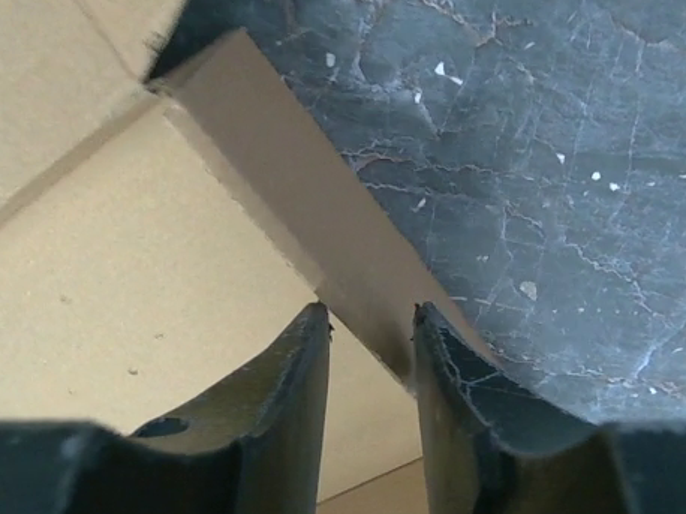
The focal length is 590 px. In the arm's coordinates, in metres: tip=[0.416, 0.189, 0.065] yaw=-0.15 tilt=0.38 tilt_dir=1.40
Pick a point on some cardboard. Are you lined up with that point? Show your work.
Cardboard: pixel (20, 24)
Where the gripper would land: (370, 316)
Error right in the image ≈ -0.066 m
Error up in the image ≈ 0.071 m
Image right, in the arm's axes = (cos(yaw), sin(yaw)) = (cos(-0.15), sin(-0.15)) = (0.989, -0.149)
Image up, in the arm's axes = (-sin(yaw), cos(yaw)) = (0.149, 0.989)
Move = error right · image right + error up · image up = -0.066 · (0.989, -0.149) + 0.071 · (0.149, 0.989) = (-0.055, 0.080) m
New position = tip + move = (0.416, 0.189) + (-0.055, 0.080) = (0.361, 0.269) m
Length of the move = √((-0.055)² + 0.080²) = 0.097 m
Lined up (within 0.02 m)? 0.097 ≥ 0.02, so no
